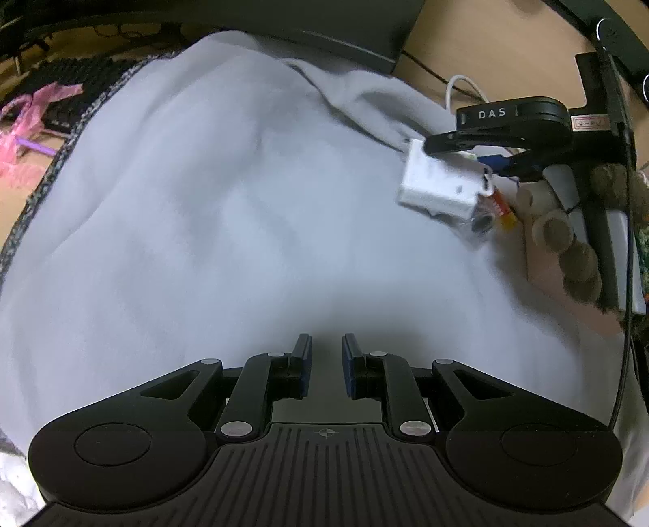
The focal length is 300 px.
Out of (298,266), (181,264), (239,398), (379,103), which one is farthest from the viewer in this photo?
(379,103)

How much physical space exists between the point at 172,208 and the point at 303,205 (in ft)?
0.329

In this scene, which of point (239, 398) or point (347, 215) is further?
point (347, 215)

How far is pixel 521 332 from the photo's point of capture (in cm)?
24.5

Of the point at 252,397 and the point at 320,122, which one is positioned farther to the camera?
the point at 320,122

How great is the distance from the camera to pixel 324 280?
0.207 meters

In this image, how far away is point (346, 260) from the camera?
22.1 cm

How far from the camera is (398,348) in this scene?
197mm

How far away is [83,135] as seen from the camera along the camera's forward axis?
7.12 inches

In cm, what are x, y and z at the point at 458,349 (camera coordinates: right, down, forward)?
(9.9, 5.9, 21.1)

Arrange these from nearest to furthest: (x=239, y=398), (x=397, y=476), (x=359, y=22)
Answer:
1. (x=397, y=476)
2. (x=239, y=398)
3. (x=359, y=22)

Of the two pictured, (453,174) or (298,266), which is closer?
(298,266)

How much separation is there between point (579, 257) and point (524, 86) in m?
0.351

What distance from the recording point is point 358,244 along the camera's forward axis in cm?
23.4

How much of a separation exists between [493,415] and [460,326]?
17.5cm

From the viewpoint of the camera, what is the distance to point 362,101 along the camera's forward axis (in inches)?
11.57

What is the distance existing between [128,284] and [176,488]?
6.18 inches

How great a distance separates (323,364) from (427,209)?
182 millimetres

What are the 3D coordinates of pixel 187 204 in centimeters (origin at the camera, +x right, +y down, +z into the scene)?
(-9.9, -4.7, 19.3)

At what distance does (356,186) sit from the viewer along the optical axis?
0.876 feet

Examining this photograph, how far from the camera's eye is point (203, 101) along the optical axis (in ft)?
0.687

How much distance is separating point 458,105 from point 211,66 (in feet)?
1.220

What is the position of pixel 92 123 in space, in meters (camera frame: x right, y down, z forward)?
(-0.211, -0.132, 0.185)
